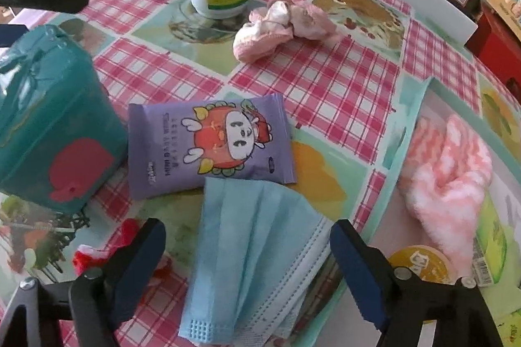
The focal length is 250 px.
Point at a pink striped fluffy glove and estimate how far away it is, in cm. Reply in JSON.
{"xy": [446, 173], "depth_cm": 14.0}
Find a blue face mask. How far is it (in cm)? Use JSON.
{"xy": [263, 242], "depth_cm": 11.7}
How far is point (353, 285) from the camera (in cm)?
8.3
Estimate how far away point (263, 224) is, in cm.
12.2
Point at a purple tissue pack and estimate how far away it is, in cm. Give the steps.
Location: (181, 143)
Edge pixels: (128, 152), (289, 137)
Span in pixels = √((289 − 128)² + (152 − 137)²) = 162 px
Real span ≈ 10.1 cm
Depth = focal length × real span / span in pixels = 250 × 10.1 / 162 = 15.6 cm
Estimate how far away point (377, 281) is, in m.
0.068
